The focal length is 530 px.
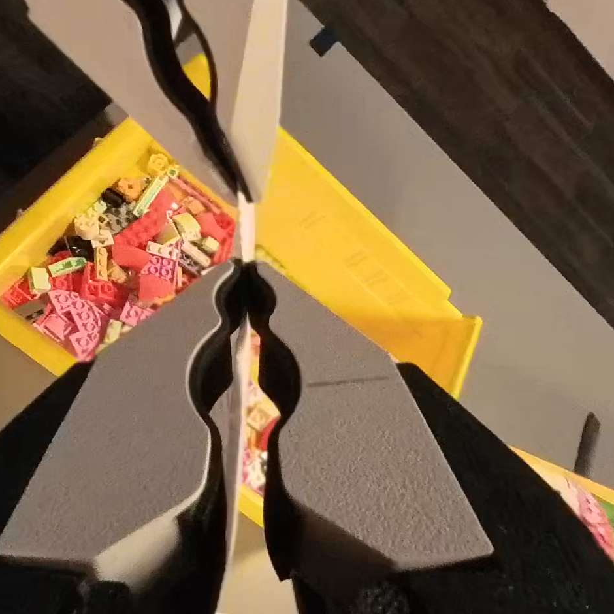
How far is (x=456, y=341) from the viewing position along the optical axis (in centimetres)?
40.9

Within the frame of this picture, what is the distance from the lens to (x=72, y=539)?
0.207ft

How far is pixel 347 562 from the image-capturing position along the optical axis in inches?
2.66

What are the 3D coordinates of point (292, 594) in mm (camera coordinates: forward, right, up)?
(376, -14, -207)

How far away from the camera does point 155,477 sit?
72 mm

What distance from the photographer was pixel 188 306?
11.0cm

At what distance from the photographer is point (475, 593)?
0.06 m

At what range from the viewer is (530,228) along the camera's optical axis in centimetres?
198.0

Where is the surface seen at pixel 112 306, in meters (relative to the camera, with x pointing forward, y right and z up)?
(0.351, -0.138, 0.000)

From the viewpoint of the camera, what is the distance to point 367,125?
0.56 m

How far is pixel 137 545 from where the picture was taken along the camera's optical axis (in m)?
0.06
